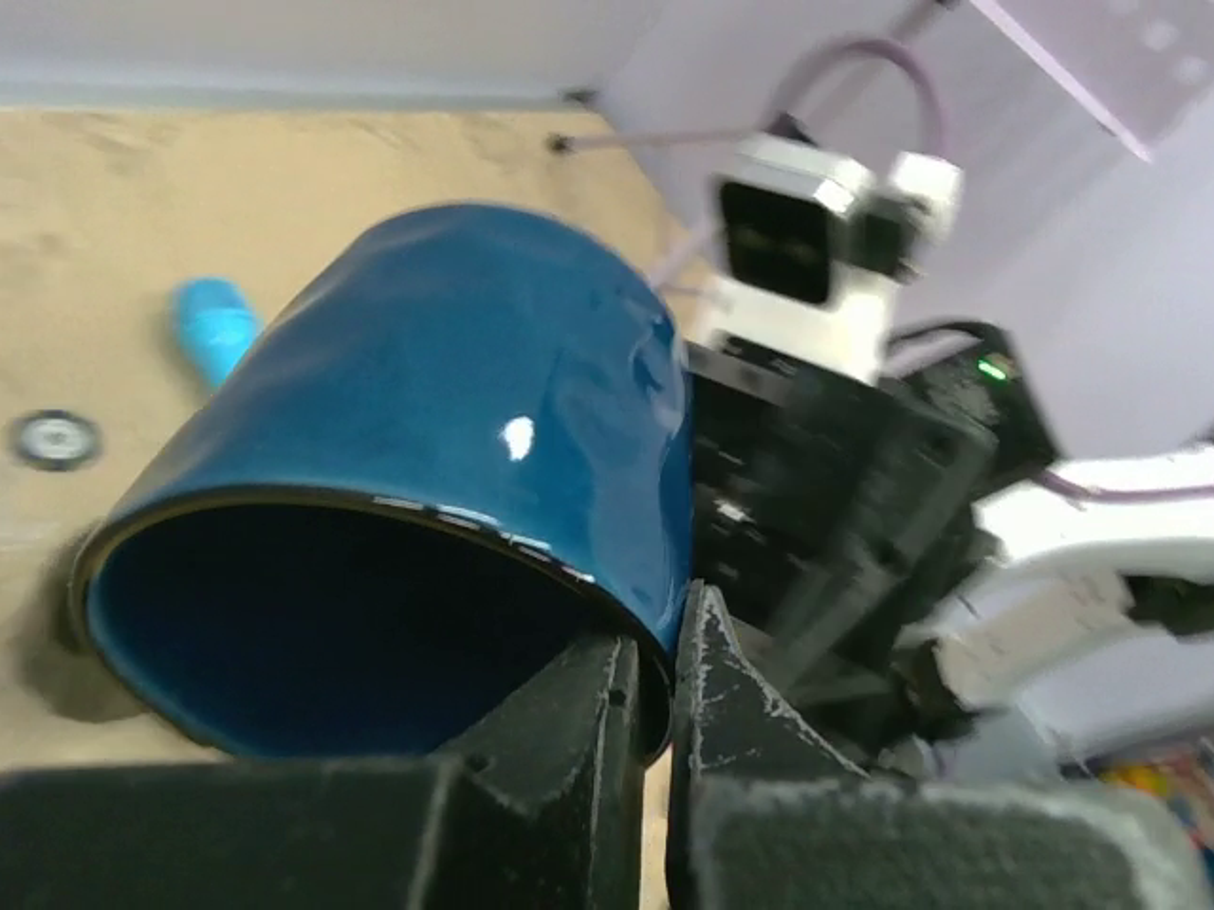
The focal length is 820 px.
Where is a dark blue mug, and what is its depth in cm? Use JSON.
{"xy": [408, 512], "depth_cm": 9.8}
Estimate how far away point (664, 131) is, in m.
1.03
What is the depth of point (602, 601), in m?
0.11
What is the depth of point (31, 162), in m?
0.54
